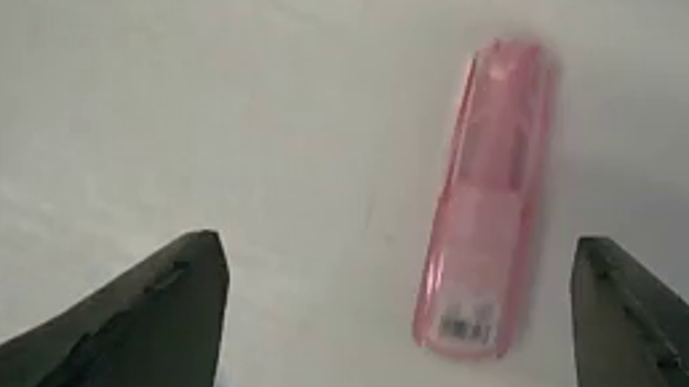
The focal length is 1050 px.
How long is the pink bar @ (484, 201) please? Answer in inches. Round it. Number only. 3
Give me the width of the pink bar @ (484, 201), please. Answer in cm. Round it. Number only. 3
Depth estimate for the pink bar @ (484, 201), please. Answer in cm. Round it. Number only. 27
